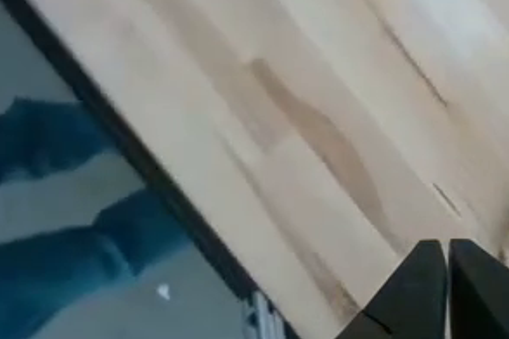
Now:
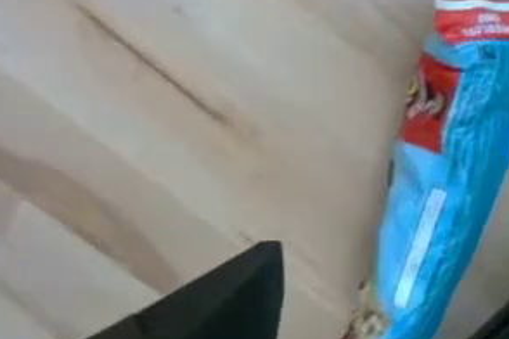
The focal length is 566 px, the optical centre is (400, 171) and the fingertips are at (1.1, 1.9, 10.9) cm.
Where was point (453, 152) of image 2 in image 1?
out of view
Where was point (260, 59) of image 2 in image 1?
[482, 74]
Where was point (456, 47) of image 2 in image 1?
out of view
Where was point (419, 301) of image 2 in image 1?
out of view
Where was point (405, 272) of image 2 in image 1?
out of view
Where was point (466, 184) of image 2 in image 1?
out of view
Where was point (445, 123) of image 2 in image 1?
out of view
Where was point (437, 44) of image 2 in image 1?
out of view
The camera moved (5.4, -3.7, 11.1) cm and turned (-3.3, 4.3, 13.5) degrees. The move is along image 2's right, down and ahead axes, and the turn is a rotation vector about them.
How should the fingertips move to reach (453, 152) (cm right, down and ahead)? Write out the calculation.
Match in image 1: out of view, so can't triangulate
Depth ≈ 16.8 cm
Right of the camera = (x - centre x) · depth / focal length = (453 - 400) · 16.8 / 566 = 1.6 cm
Down from the camera = (y - centre y) · depth / focal length = (152 - 171) · 16.8 / 566 = -0.6 cm
From the fingertips = (right, down, depth) - fingertips = (1.6, -0.6, 16.8) - (1.1, 1.9, 10.9) = (0.5, -2.5, 5.9) cm
Would the fingertips close on that exact spot? no
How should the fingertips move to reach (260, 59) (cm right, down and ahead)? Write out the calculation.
Match in image 1: (482, 74)
Lens distortion: small
With the camera's turn undone = (482, 74) rotated by (3.3, -4.3, -13.5) degrees = (411, 29)
Parallax in x = 411 - 260 = 151 px
Pixels from centre = 411 - 400 = 11 px
Depth = (focal length · move right - pixels from centre · move ahead) / parallax = (566 · 5.4 - 11 · 11.1) / 151 = (3056.4 - 122.1) / 151 = 2934.3 / 151 = 19.4 cm
Right of the camera = (x - centre x) · depth / focal length = (260 - 400) · 19.4 / 566 = -4.8 cm
Down from the camera = (y - centre y) · depth / focal length = (59 - 171) · 19.4 / 566 = -3.8 cm
From the fingertips = (right, down, depth) - fingertips = (-4.8, -3.8, 19.4) - (1.1, 1.9, 10.9) = (-5.9, -5.7, 8.5) cm
Would the fingertips close on that exact spot? no
